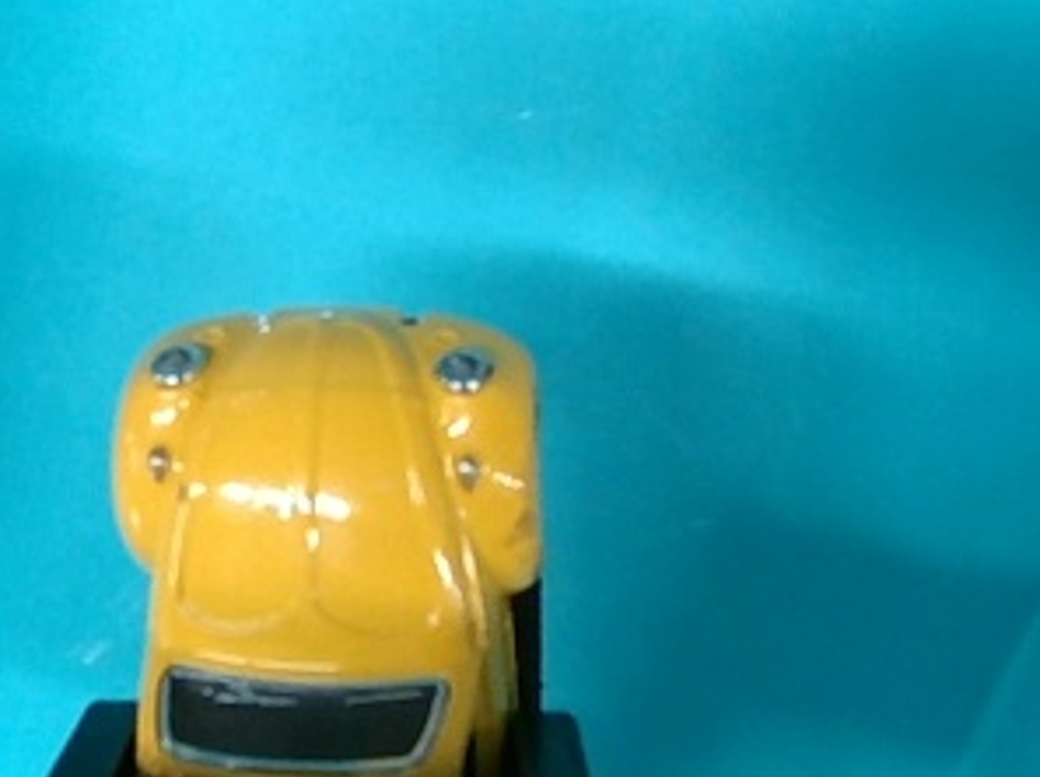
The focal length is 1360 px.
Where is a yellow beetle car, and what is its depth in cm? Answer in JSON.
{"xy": [327, 512], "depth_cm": 13.8}
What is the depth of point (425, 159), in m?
0.236
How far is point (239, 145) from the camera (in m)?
0.242
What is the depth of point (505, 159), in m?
0.233
